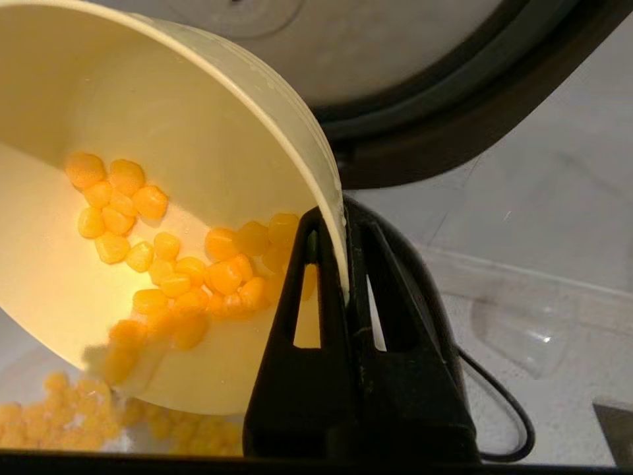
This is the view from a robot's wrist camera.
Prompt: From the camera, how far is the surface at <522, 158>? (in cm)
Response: 36.3

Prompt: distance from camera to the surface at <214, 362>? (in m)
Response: 0.172

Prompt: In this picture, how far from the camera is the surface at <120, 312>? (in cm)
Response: 17.7

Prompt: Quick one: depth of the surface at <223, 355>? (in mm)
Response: 171

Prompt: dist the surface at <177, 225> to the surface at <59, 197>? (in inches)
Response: 1.8

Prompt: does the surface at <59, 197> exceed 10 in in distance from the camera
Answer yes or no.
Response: no

